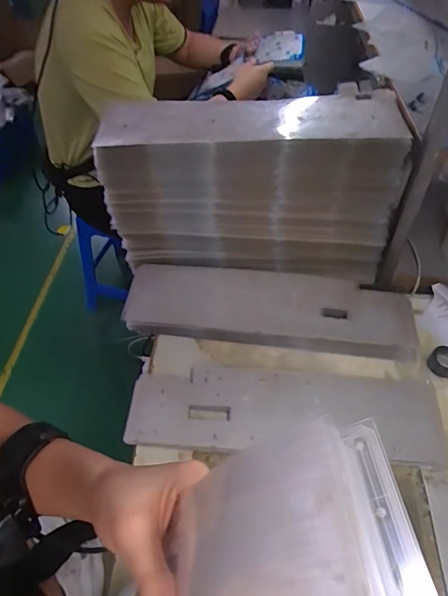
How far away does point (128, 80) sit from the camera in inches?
32.65

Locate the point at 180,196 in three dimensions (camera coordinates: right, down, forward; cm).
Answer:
(-6.4, -14.8, 63.1)

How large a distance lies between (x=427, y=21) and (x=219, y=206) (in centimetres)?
67.3

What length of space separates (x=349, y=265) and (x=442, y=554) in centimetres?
41.8

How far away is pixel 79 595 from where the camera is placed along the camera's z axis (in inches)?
16.37

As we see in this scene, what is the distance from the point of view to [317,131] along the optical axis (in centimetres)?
58.6

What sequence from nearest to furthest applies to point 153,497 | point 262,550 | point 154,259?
point 262,550 < point 153,497 < point 154,259

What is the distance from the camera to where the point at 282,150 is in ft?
1.90

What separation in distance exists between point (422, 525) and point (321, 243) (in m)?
0.40

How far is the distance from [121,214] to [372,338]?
1.366 ft

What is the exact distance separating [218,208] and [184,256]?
0.12 meters

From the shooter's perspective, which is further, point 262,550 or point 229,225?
point 229,225

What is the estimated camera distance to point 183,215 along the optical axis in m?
0.65

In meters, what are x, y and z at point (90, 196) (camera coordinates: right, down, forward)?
(-0.380, -0.290, 1.229)

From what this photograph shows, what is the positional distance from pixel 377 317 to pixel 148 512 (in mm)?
511

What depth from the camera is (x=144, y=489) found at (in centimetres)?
22.4

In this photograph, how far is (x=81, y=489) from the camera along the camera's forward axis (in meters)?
0.26

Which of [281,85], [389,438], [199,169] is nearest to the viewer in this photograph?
[389,438]

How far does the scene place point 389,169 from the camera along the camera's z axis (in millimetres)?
601

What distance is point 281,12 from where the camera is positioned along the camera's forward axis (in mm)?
1937

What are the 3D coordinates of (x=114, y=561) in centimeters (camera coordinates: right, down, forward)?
(-12.2, 29.4, 47.4)

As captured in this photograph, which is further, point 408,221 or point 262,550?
point 408,221

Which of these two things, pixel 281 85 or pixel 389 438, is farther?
pixel 281 85
